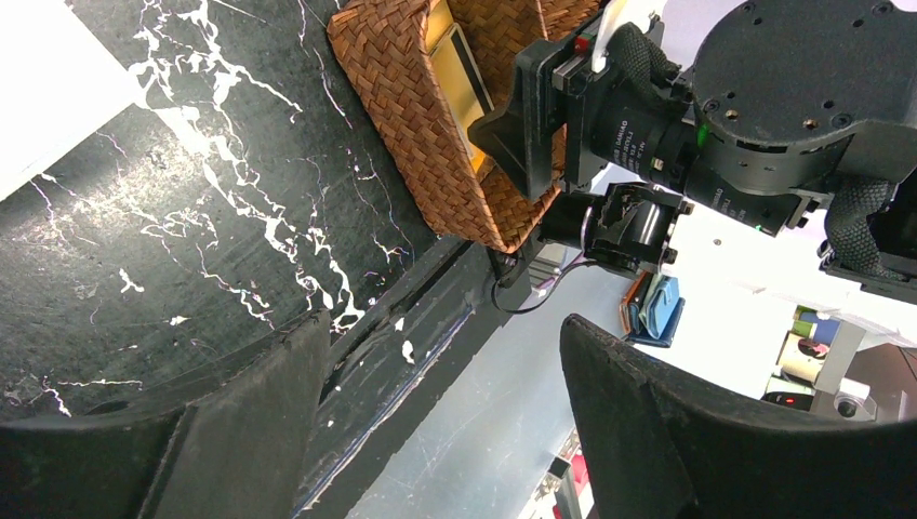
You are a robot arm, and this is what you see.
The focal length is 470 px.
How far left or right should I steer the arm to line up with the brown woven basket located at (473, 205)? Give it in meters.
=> The side-to-side move that centers the gripper on the brown woven basket located at (473, 205) is 0.018 meters right.
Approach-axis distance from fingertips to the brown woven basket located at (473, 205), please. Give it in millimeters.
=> Projected onto the approach axis, the distance from the fingertips to the brown woven basket located at (473, 205) comes to 155 millimeters.
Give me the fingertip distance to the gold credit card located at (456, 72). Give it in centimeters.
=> The gold credit card located at (456, 72) is located 25.8 centimeters from the end effector's fingertips.
